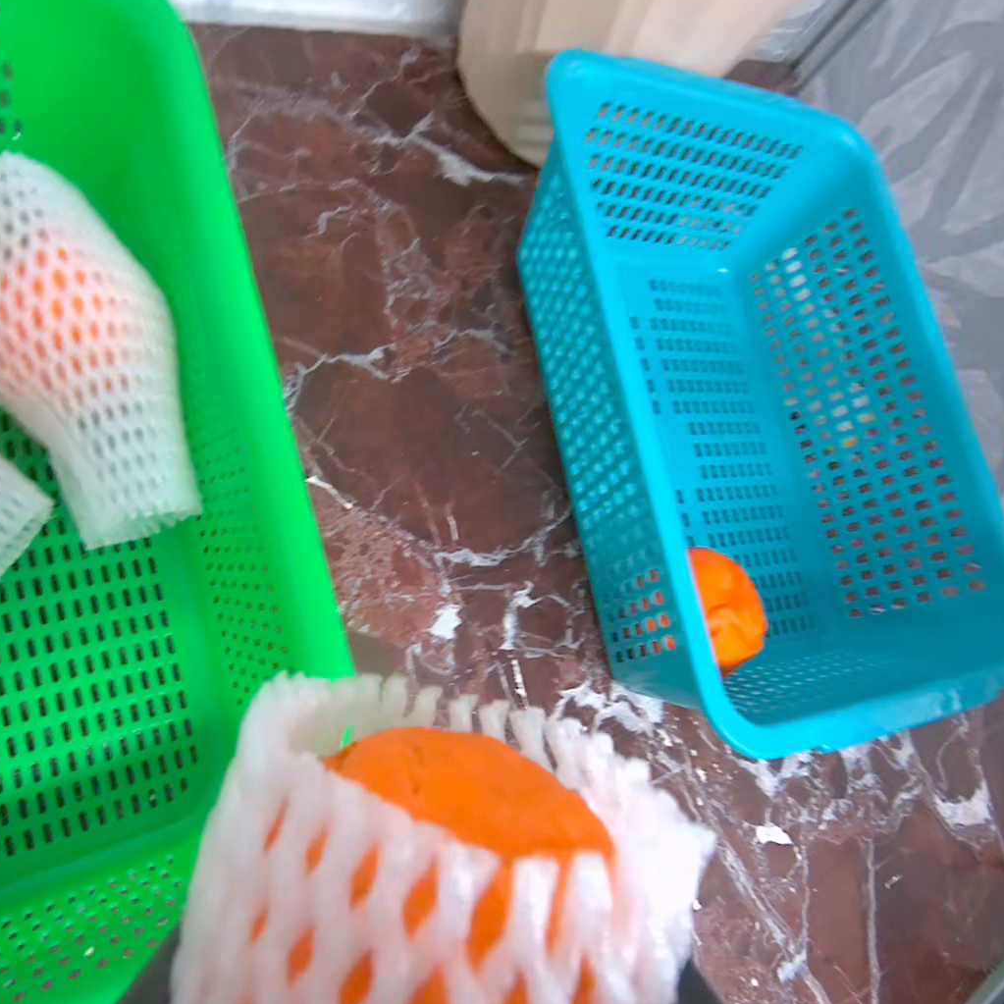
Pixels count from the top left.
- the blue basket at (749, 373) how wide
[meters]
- 0.249 m
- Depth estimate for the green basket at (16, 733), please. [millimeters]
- 266 mm
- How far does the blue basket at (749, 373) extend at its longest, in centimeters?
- 35.2 cm
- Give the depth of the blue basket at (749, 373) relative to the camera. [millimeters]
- 496 mm
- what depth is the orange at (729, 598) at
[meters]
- 0.340 m
